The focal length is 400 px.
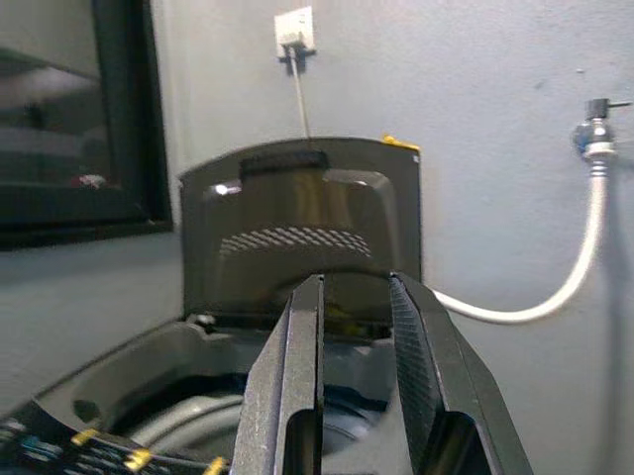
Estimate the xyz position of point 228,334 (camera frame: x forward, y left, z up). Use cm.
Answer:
(68.6, 15.2, -17.5)

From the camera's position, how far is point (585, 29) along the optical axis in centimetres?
62.8

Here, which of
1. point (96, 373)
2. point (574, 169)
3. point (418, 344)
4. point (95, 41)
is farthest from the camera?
point (95, 41)

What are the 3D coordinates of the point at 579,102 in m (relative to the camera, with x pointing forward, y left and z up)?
(0.634, -0.415, 0.208)

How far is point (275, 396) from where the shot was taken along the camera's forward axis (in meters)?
0.07

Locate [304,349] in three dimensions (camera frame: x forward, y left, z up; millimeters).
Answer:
(76, 2, -22)

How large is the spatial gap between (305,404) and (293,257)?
1.888ft

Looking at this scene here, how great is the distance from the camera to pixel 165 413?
2.000 ft

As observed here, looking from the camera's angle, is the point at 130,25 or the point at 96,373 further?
the point at 130,25

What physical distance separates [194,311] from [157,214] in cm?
28.7

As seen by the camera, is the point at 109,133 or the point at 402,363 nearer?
the point at 402,363

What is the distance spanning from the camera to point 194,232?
2.353ft

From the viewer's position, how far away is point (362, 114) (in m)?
0.77

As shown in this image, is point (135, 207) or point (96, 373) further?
point (135, 207)

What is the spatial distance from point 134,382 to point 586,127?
0.78 metres

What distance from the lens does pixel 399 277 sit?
0.334 ft

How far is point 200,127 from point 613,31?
0.78 metres

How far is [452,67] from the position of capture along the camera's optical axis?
0.71 meters

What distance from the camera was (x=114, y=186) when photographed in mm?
830

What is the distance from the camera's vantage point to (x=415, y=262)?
563 mm

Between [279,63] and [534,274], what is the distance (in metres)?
0.63

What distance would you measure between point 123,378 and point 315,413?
0.62m

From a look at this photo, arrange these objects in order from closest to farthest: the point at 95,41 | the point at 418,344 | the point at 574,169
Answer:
the point at 418,344 → the point at 574,169 → the point at 95,41
